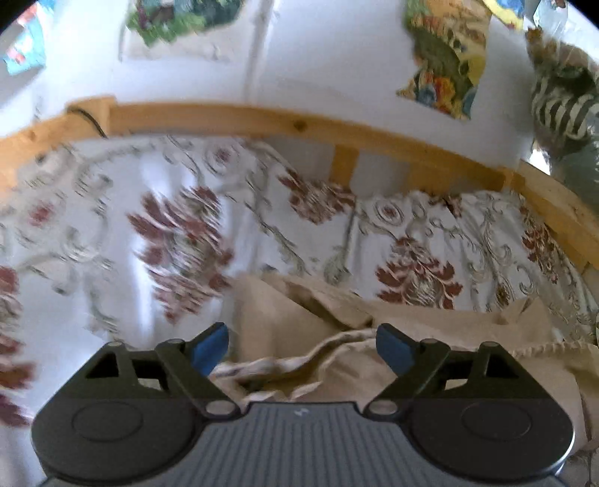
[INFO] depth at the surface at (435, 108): 56 centimeters
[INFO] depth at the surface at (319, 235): 45 centimeters
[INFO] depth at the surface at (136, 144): 33 centimeters
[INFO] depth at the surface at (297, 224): 46 centimeters
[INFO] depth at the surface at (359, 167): 57 centimeters
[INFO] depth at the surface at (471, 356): 8 centimeters
